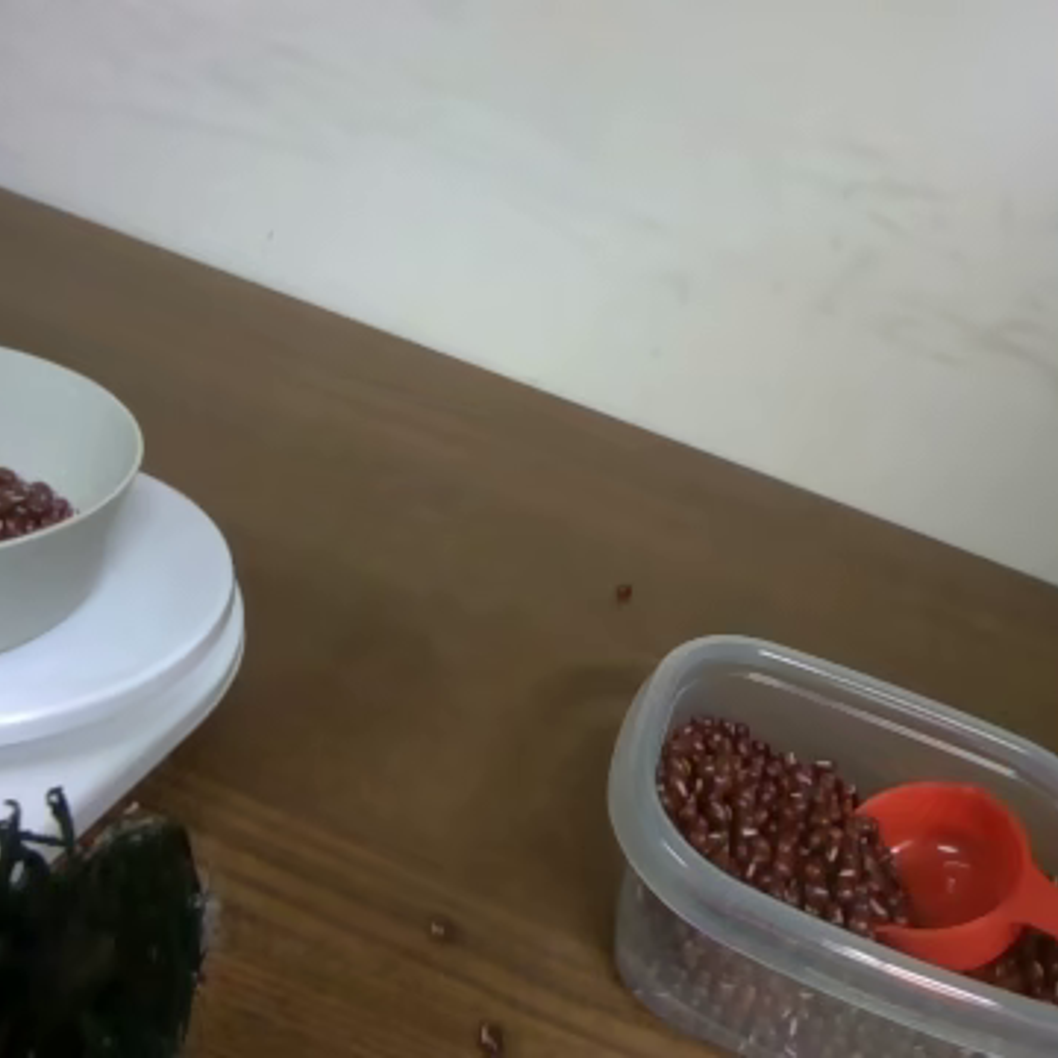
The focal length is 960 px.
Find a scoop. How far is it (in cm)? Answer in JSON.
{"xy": [983, 894], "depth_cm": 28.5}
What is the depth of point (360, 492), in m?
0.460
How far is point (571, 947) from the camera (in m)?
0.286
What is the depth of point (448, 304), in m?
0.623
